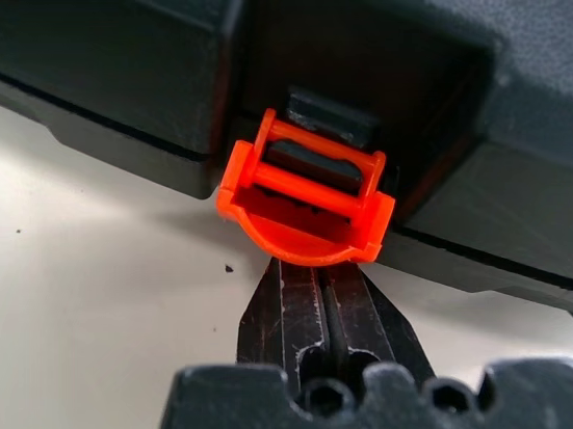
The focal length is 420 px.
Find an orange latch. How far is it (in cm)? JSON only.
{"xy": [307, 196], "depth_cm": 6.9}
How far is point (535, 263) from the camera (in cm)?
7.7
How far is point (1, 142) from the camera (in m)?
0.10
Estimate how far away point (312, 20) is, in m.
0.06
